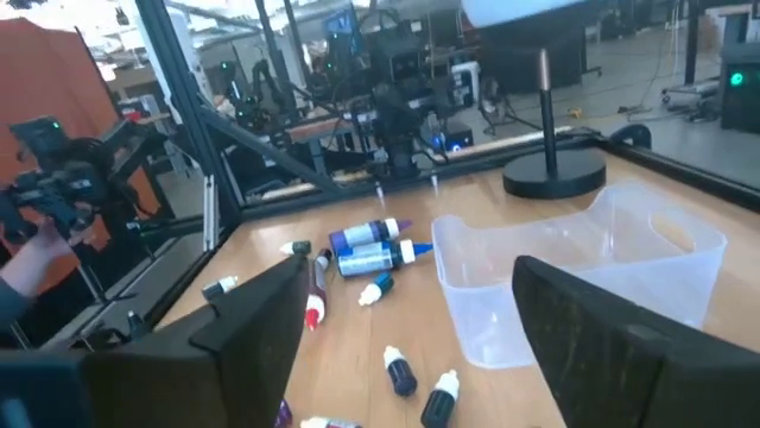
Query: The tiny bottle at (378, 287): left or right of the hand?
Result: left
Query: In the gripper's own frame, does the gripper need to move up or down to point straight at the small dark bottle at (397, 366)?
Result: down
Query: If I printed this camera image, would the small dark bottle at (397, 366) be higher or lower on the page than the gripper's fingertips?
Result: lower
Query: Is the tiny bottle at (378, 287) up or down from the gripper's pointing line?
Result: down
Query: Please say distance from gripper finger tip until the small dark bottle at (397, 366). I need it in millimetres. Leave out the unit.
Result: 223
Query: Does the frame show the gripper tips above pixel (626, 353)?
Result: yes
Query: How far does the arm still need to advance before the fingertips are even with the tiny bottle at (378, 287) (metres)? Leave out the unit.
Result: 0.276
